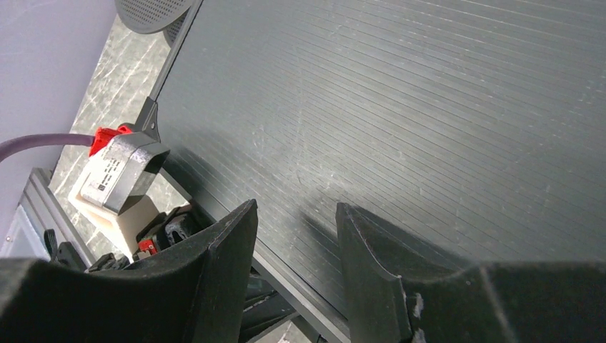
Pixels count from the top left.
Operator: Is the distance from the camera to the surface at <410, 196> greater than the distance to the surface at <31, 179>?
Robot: No
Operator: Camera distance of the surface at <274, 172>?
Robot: Its depth is about 169 mm.
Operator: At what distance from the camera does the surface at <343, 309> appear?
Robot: About 145 mm.
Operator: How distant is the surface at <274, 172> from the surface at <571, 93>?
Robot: Best guess: 130 mm.
